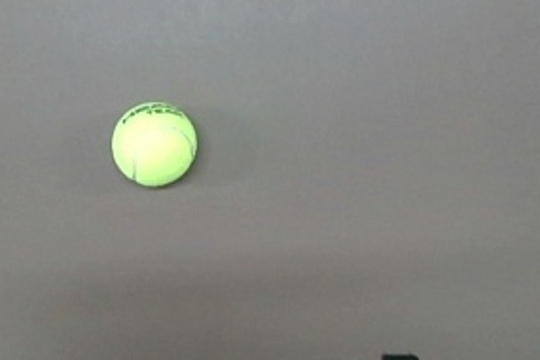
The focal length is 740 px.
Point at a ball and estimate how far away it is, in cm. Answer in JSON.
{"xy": [156, 144], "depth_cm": 56.0}
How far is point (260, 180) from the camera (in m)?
0.61
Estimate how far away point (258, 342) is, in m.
0.61
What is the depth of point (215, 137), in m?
0.61
